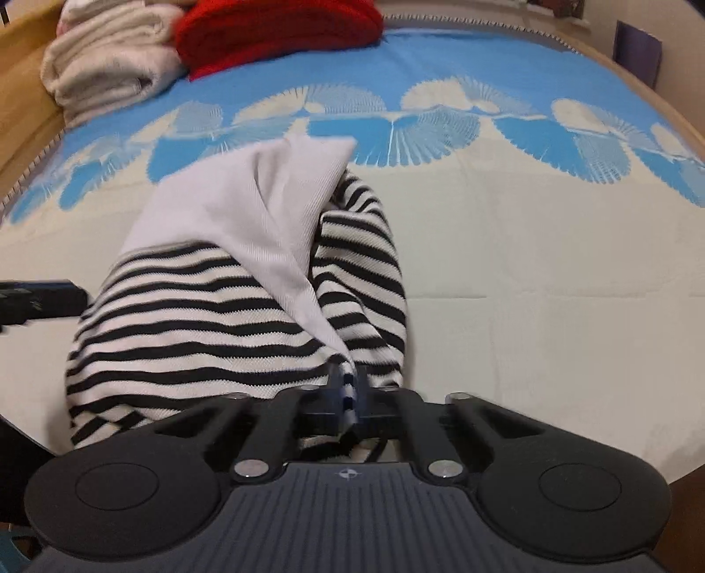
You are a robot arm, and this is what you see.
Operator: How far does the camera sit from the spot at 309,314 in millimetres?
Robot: 156 mm
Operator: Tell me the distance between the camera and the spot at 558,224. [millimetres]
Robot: 307 mm
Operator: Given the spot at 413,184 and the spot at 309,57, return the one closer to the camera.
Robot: the spot at 413,184
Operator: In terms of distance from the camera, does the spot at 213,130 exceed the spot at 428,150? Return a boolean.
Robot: true
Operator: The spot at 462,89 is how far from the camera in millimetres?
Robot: 511 mm
